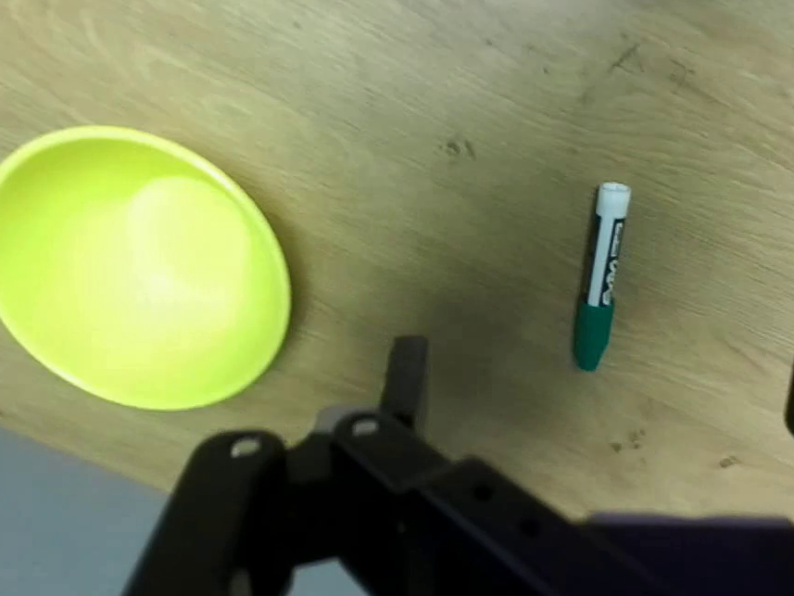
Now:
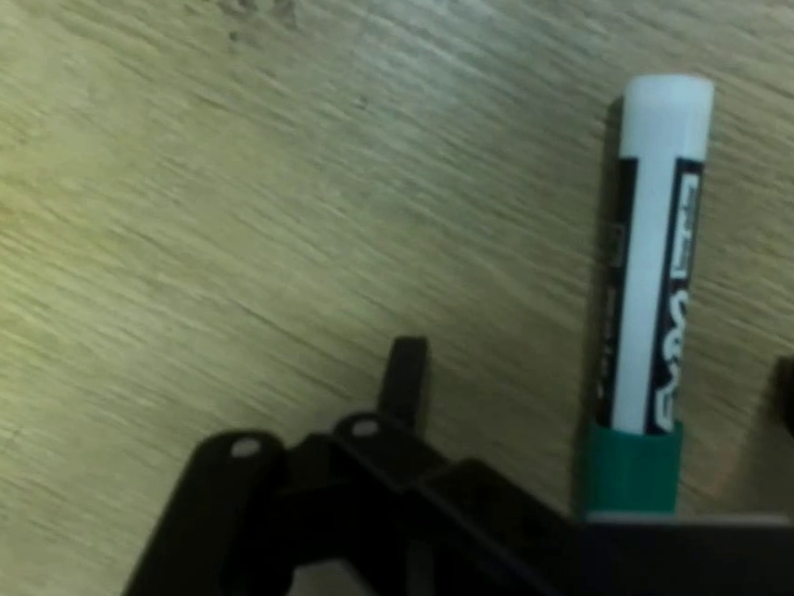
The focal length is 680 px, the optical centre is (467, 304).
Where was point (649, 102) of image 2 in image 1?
[611, 199]
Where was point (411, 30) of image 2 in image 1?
[521, 161]
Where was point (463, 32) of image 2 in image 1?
[542, 162]
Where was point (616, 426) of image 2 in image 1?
[592, 310]
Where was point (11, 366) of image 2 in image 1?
[361, 282]
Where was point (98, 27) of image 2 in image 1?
[398, 159]
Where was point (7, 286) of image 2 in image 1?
[360, 254]
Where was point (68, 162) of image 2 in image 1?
[385, 209]
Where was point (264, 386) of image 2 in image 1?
[458, 290]
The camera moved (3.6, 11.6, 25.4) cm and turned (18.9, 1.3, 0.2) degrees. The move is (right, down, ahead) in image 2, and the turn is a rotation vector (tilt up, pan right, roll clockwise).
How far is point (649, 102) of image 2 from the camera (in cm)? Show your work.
In image 1: (611, 199)
Lens distortion: small
Without the rotation = (611, 199) rotated by (-18.9, -1.3, -0.2) degrees = (595, 425)
Shift in y = 425 - 102 = 323 px
Pixels from centre = 425 - 304 = 121 px
Depth = (focal length * move down - pixels from centre * move ahead) / shift = (680 * 11.6 - 121 * 25.4) / 323 = (7888 - 3073.4) / 323 = 4814.6 / 323 = 14.9 cm
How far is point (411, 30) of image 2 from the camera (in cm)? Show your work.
In image 1: (521, 161)
Lens distortion: small
Without the rotation = (521, 161) rotated by (-18.9, -1.3, -0.2) degrees = (505, 388)
Shift in y = 388 - 30 = 358 px
Pixels from centre = 388 - 304 = 84 px
Depth = (focal length * move down - pixels from centre * move ahead) / shift = (680 * 11.6 - 84 * 25.4) / 358 = (7888 - 2133.6) / 358 = 5754.4 / 358 = 16.1 cm
